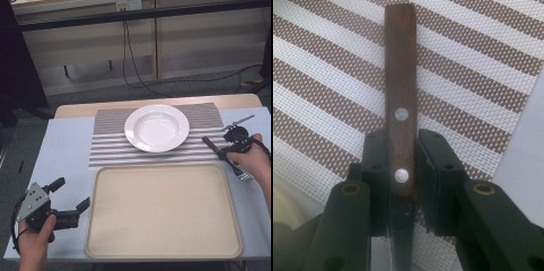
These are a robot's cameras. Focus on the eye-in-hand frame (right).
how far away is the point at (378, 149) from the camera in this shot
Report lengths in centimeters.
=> ~8.1 cm
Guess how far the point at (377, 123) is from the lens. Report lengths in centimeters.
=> ~11.6 cm
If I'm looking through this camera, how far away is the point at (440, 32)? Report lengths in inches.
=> ~5.2 in
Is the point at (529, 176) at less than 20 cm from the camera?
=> Yes
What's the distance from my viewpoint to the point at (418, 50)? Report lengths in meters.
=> ~0.127 m
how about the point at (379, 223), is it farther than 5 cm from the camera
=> Yes
